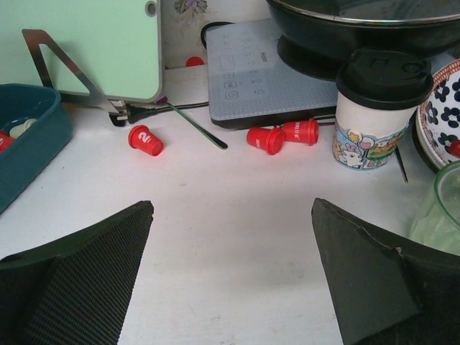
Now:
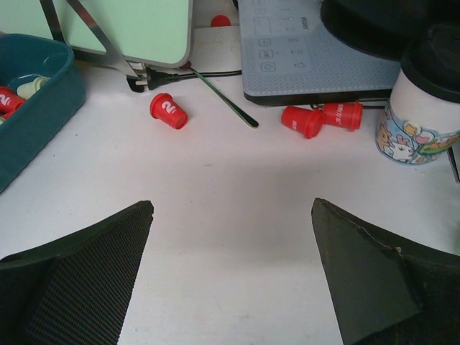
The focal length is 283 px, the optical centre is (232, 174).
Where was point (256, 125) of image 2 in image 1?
[226, 147]
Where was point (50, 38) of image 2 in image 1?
[40, 85]
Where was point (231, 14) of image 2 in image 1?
[203, 54]
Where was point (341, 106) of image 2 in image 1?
[297, 124]
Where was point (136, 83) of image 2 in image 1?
[117, 118]
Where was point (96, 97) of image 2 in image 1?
[82, 133]
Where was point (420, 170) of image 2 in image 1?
[372, 174]
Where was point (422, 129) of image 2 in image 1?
[363, 136]
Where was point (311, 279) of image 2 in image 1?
[277, 278]
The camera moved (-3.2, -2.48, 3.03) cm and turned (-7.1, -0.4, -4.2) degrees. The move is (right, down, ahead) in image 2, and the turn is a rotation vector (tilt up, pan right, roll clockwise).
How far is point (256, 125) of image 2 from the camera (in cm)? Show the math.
Same point in image 1: (226, 147)
Lens distortion: small
Corrected for the turn = (226, 147) rotated by (7.1, 0.4, 4.2) degrees = (231, 111)
Disparity in x = 231 - 256 = -25 px
Pixels from centre = 231 - 232 = -1 px
Depth = (focal length * move right - pixels from centre * move ahead) / disparity = (283 * (-3.2) - (-1) * 3.03) / (-25) = (-905.6 - (-3.03)) / (-25) = -902.57 / (-25) = 36.1 cm
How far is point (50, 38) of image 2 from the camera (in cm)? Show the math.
Same point in image 1: (40, 85)
Lens distortion: small
Corrected for the turn = (40, 85) rotated by (7.1, 0.4, 4.2) degrees = (42, 30)
Disparity in x = 42 - 50 = -8 px, too small to triangulate
Depth ~ 39.4 cm
